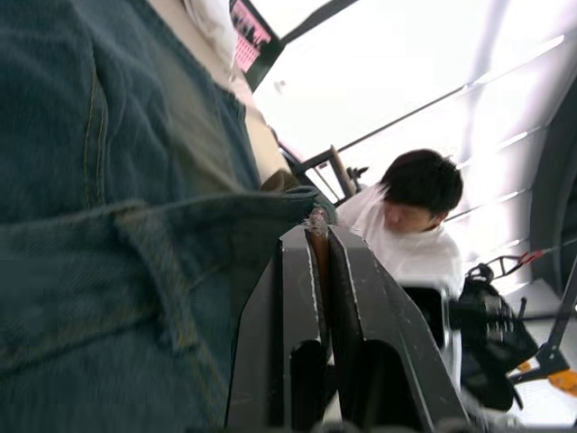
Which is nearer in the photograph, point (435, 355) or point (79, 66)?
point (435, 355)

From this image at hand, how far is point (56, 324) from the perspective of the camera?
4.40 inches

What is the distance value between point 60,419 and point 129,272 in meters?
0.055

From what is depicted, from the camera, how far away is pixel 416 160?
38.62 inches

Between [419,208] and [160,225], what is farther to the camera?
[419,208]

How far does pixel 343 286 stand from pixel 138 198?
144 mm

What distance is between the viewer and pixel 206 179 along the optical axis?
277 mm

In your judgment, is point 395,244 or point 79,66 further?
point 395,244

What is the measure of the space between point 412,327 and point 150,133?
0.200 m

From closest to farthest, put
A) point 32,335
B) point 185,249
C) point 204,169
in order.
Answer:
point 32,335, point 185,249, point 204,169

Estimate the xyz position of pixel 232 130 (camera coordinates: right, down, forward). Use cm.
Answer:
(-6.7, -10.3, 43.2)

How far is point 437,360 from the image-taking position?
6.0 centimetres

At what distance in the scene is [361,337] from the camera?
60mm

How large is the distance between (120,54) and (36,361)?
7.16 inches

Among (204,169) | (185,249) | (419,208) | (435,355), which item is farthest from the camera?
(419,208)

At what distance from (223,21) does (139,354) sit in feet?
1.657

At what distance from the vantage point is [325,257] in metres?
0.087

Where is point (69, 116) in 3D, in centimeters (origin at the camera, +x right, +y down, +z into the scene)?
(-9.9, -4.5, 16.0)

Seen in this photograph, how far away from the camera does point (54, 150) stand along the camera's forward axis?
0.481ft

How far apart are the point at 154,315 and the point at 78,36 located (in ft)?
0.493

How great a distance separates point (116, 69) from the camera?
20.2 cm

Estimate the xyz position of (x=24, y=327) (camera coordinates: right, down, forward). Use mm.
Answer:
(-77, 33, 103)

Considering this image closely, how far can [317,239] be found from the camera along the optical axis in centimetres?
9.1
